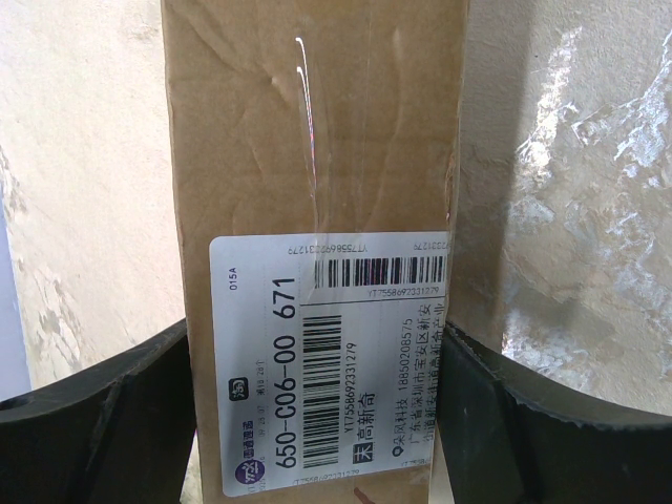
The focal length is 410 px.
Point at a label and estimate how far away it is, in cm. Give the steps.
Location: (328, 319)
Opposite edges: (217, 367), (438, 356)
Apparent span = sqrt((438 - 217)^2 + (367 - 356)^2) = 221 px
True span: about 6.1 cm
Distance from the camera = focal length * true span / apparent span = 410 * 6.1 / 221 = 11.3 cm
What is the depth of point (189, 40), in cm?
8.9
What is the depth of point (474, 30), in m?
0.144
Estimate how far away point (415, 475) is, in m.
0.120
